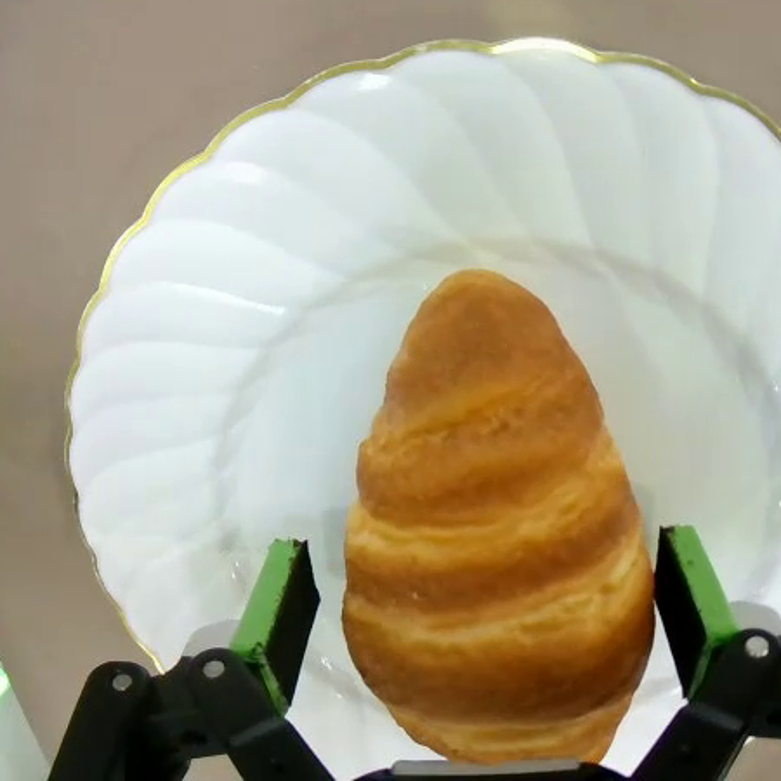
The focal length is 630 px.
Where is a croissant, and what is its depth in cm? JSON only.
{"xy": [495, 521], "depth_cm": 10.6}
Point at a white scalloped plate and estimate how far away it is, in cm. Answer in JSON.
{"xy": [731, 262], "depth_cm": 11.5}
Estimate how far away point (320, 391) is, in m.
0.14
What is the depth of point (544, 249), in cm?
11.9
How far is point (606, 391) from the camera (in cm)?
12.9
